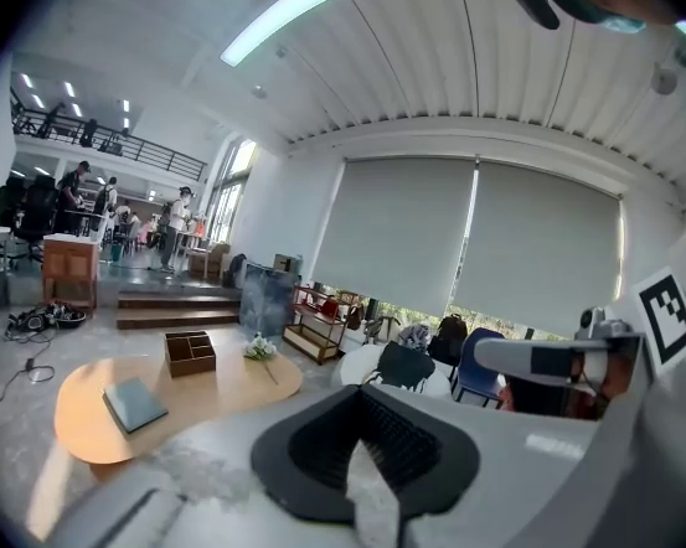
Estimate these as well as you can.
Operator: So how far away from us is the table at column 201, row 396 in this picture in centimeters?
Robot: 49 cm
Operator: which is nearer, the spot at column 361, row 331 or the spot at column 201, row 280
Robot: The spot at column 361, row 331
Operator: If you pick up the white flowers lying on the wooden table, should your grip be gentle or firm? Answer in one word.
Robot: Gentle
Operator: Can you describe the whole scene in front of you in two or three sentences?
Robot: I'm in a bright, high-ceilinged indoor space with large windows covered by grey blinds, and a light wooden table nearby holds a brown compartmented box, a flat grey-green item and some white flowers. Beside it are a white table with a dark item on it, a blue chair and a red-framed cart. In the background, steps lead up to a raised area where several people are standing, with a railed upper level above.
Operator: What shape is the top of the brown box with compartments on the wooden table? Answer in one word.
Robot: Rectangular
